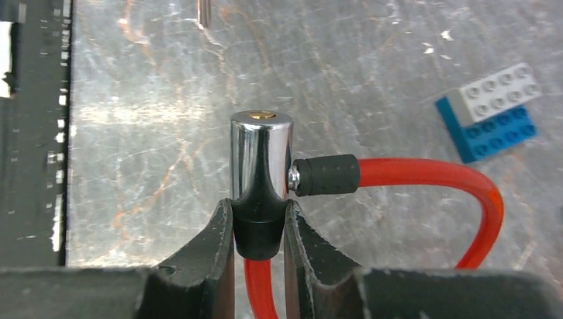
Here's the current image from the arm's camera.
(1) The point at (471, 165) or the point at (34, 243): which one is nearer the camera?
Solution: The point at (34, 243), it seems.
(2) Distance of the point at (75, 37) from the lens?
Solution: Close to 29.4 cm.
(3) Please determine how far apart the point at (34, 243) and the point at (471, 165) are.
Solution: The distance is about 38.8 cm.
